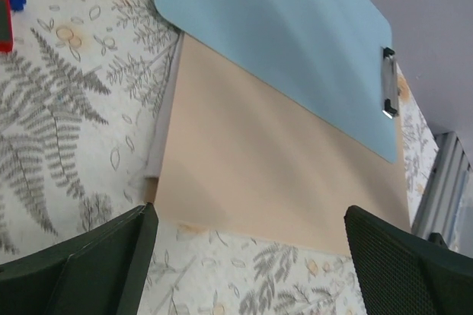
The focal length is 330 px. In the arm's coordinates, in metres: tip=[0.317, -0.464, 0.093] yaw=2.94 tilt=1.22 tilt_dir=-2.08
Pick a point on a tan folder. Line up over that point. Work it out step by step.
Tan folder: pixel (266, 173)
Spot straight below the gripper: (184, 217)
Error right in the image ≈ 0.070 m
Error up in the image ≈ 0.038 m
Image right, in the arm's axes = (cos(yaw), sin(yaw)) = (cos(2.94), sin(2.94)) = (-0.980, 0.200)
Image up, in the arm's axes = (-sin(yaw), cos(yaw)) = (-0.200, -0.980)
Move = error right × image right + error up × image up = 0.070 × (-0.980, 0.200) + 0.038 × (-0.200, -0.980) = (-0.076, -0.023) m
Target = tip + move = (0.317, -0.464) + (-0.076, -0.023) = (0.241, -0.487) m
Length of the move = √((-0.076)² + (-0.023)²) = 0.079 m
Lined up before the move (within 0.02 m)? 0.079 ≥ 0.02, so no
